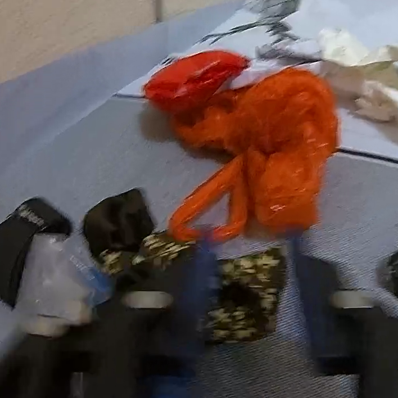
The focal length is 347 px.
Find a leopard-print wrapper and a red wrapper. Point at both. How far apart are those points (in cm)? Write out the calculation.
Leopard-print wrapper: at (244, 290), depth ≈ 10.6 cm
Red wrapper: at (193, 76), depth ≈ 21.4 cm
Difference in the image plane ≈ 9.9 cm
Depth difference = 21.4 - 10.6 = 10.8 cm
Distance = sqrt(difference in the image plane^2 + depth difference^2) = sqrt(9.9^2 + 10.8^2) = 14.7 cm
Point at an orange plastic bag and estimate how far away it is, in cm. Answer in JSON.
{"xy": [271, 131], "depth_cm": 17.9}
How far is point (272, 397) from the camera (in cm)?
11.0
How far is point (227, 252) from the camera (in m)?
0.168
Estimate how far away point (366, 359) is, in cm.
5.9
